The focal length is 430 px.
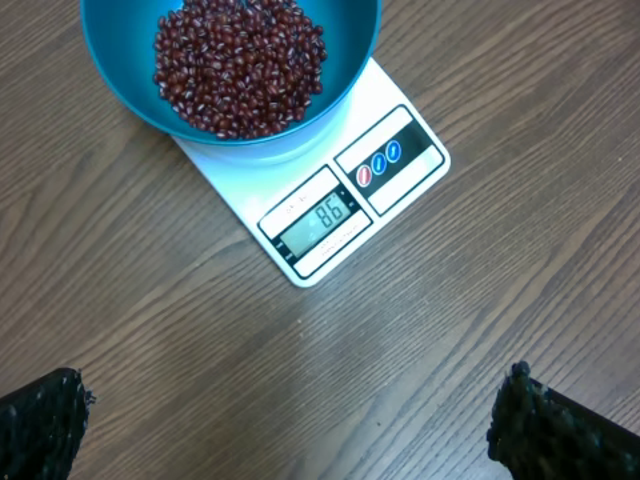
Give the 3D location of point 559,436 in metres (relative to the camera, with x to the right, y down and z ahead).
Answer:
(0.042, 0.035, 0.078)

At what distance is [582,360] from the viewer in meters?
0.343

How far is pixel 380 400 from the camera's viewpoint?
0.327 m

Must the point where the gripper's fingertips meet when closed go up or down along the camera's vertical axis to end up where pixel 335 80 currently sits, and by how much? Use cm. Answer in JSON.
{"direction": "up", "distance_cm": 14.1}

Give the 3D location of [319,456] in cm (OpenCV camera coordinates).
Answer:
(-0.1, 16.1, 32.0)

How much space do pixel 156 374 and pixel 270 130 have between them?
196 mm

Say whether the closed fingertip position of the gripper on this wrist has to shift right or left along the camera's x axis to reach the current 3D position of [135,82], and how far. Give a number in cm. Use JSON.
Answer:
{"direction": "left", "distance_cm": 11.0}

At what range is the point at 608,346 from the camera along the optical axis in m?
0.345

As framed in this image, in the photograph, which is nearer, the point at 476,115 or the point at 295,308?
the point at 295,308

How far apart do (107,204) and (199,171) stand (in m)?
0.074

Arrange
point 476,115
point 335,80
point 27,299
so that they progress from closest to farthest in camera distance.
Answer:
point 335,80
point 27,299
point 476,115

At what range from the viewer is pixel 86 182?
0.322 metres

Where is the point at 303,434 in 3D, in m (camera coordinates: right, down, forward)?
(-0.013, 0.144, 0.320)

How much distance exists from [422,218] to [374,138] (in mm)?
73

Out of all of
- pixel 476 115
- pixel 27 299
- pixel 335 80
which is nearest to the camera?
pixel 335 80

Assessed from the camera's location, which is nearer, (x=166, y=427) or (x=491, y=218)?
(x=166, y=427)

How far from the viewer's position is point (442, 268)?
33.9 centimetres

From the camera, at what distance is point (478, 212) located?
1.132ft

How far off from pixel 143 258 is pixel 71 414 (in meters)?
0.247

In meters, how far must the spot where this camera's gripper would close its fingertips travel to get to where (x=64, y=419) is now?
0.047

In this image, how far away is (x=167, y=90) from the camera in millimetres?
283

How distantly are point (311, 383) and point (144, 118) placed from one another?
0.709 ft

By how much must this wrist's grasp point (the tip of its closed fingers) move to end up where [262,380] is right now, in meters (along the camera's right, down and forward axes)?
(-0.038, 0.071, 0.226)

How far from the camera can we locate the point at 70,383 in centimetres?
8.7

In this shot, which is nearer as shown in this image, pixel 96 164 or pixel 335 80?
pixel 335 80

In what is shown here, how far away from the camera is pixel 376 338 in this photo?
0.330 meters

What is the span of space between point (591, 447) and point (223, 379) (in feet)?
0.927
